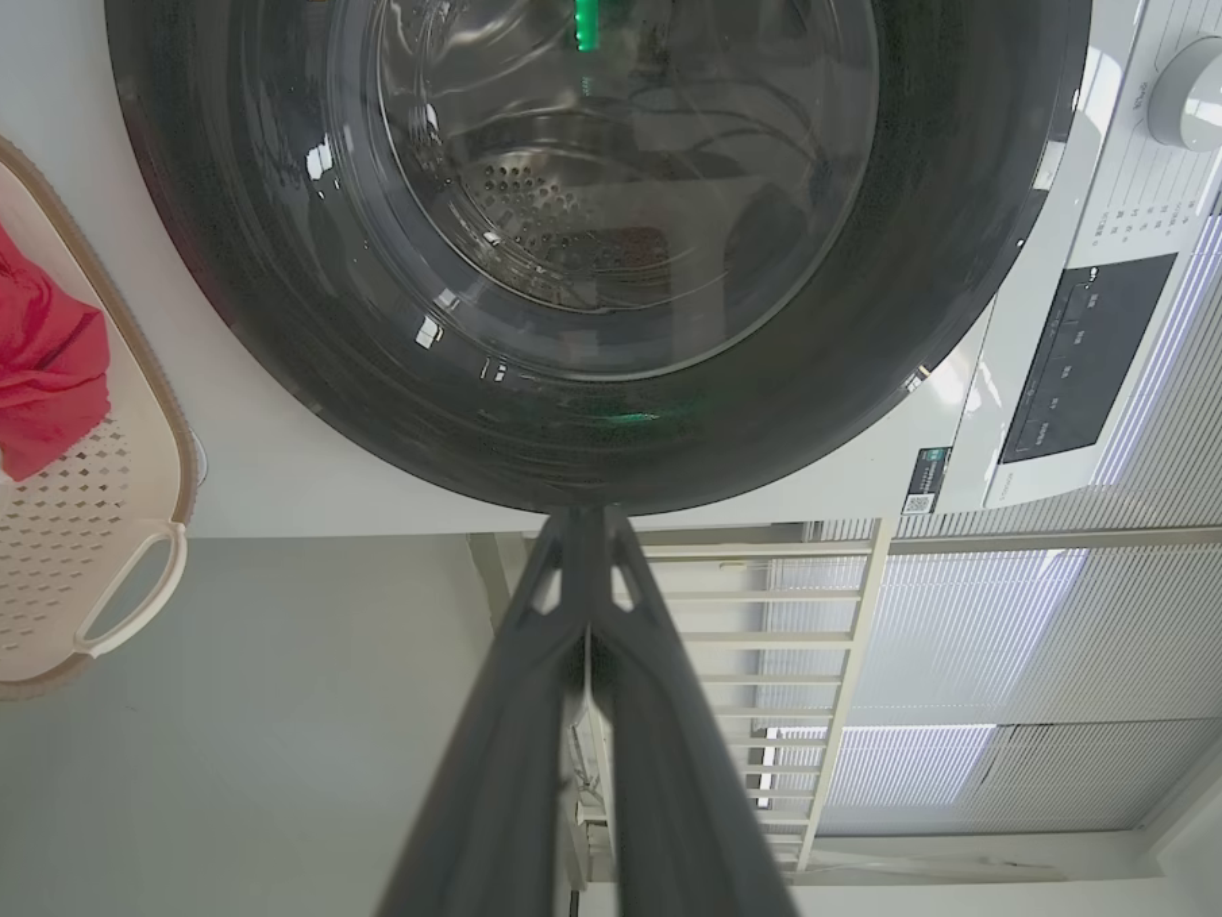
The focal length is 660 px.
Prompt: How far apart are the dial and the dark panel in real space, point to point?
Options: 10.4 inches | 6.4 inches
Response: 6.4 inches

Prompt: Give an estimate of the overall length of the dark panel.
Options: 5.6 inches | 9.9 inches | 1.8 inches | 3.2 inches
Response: 5.6 inches

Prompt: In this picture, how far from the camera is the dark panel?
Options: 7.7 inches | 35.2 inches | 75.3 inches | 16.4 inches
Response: 16.4 inches

